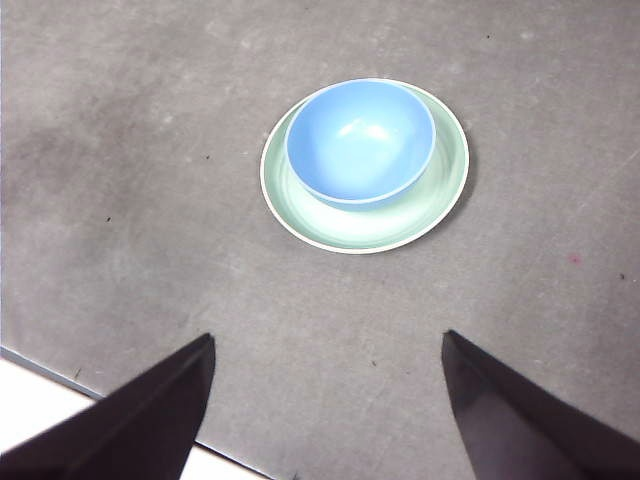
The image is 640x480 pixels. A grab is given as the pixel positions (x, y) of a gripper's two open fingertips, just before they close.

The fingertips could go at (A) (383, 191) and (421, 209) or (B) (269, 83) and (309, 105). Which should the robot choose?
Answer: A

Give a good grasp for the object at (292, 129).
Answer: [[299, 211], [328, 169]]

